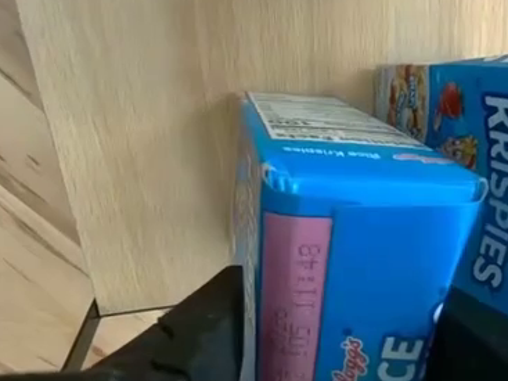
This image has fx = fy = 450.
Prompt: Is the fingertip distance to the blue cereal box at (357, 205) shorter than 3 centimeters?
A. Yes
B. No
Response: B

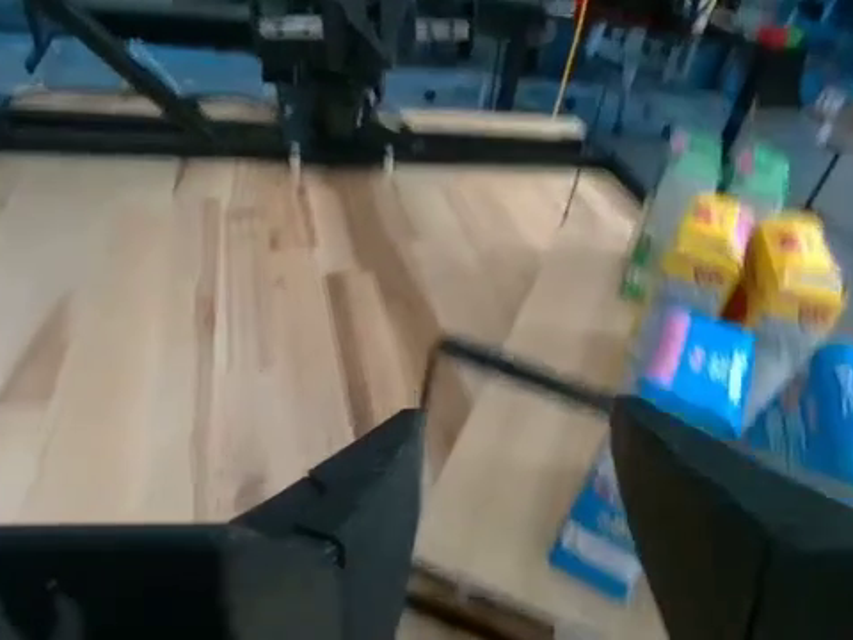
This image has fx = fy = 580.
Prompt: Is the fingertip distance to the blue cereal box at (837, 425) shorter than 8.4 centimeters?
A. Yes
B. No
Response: B

